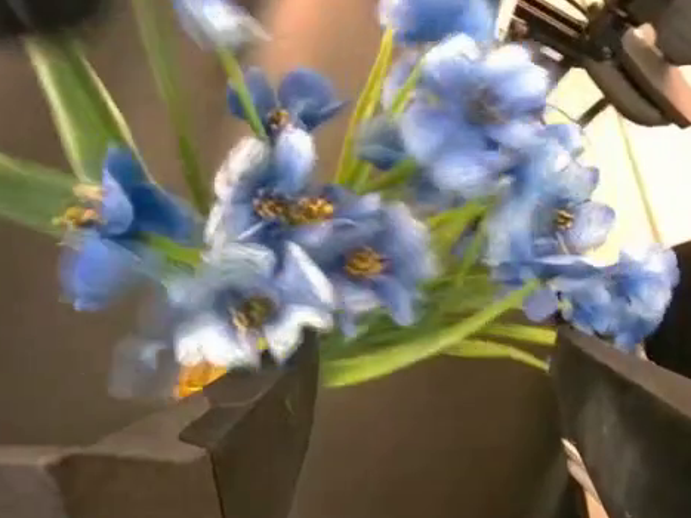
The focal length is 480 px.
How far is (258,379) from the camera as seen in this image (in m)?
0.079

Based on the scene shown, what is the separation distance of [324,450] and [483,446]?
143mm

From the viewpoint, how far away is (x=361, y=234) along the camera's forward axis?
0.105 metres

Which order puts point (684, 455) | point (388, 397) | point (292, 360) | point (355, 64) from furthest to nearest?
1. point (355, 64)
2. point (388, 397)
3. point (292, 360)
4. point (684, 455)

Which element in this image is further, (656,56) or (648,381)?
(656,56)

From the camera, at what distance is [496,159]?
0.107m

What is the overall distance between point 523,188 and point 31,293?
330 millimetres

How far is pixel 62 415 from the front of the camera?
0.995 feet

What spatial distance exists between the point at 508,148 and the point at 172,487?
0.091 m

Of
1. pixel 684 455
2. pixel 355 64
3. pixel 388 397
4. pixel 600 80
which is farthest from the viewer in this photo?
pixel 600 80

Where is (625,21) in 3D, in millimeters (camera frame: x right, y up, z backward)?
(510, 435, -825)

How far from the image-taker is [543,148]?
10.4 cm

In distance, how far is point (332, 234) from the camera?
103mm

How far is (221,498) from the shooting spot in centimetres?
6.1

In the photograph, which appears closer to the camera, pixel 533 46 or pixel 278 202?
pixel 278 202

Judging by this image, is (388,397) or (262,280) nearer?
(262,280)

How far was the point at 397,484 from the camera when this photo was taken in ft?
1.170

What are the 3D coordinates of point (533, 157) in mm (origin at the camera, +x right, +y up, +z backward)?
(42, 23, -104)

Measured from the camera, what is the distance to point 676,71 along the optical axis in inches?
67.93

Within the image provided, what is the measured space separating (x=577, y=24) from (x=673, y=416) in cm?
103.0

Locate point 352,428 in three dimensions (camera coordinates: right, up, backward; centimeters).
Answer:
(0.6, -12.9, -36.5)

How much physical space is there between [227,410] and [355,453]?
1.033ft

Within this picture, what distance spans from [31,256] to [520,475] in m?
0.410
